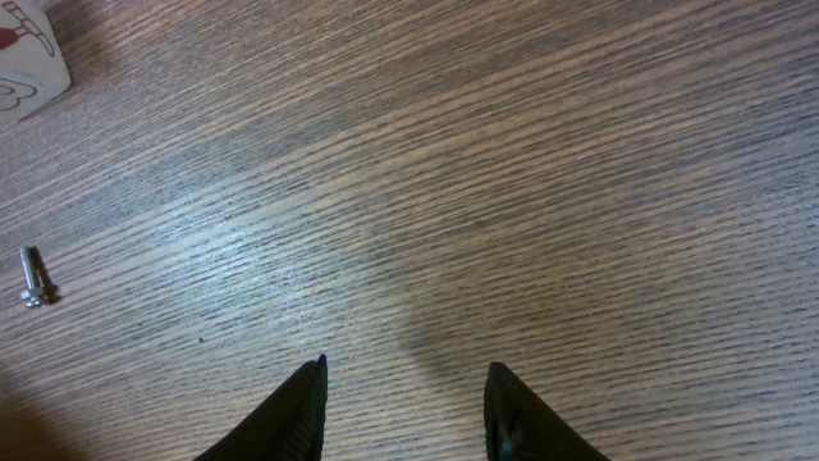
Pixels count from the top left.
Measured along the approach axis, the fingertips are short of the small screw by 5.2 cm.
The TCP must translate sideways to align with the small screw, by 13.3 cm left.
